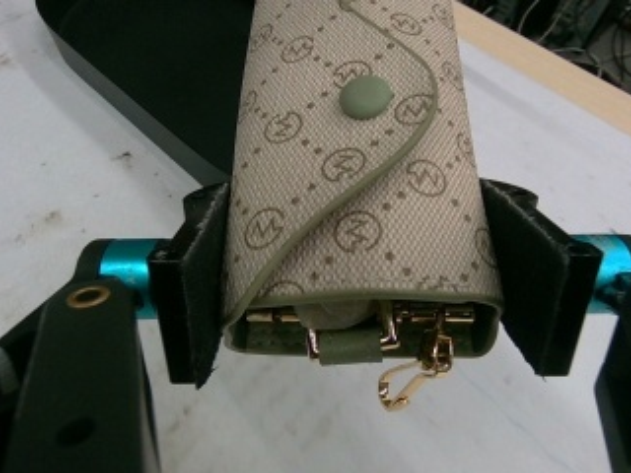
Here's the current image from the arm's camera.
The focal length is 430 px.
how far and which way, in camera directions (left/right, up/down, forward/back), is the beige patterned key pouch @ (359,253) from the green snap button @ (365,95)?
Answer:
Left by 2 millimeters / down by 34 millimeters / back by 10 millimeters.
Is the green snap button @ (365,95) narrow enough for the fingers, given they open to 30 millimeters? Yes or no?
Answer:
Yes.
